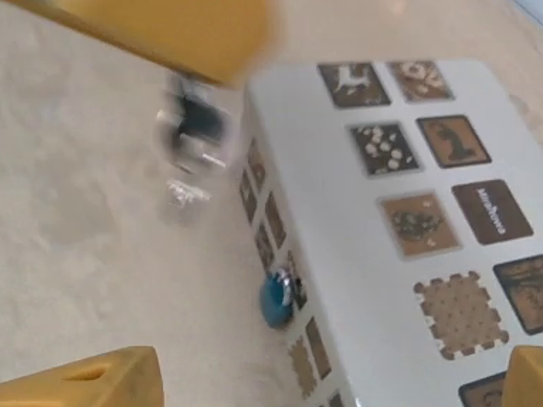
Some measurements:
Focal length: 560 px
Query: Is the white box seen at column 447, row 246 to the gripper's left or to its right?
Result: My answer: right.
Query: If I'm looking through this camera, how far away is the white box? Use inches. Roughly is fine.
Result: The white box sits about 12 inches away.
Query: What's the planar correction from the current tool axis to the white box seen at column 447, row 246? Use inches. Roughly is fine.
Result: The gripper should go 2 inches right and 4 inches down.
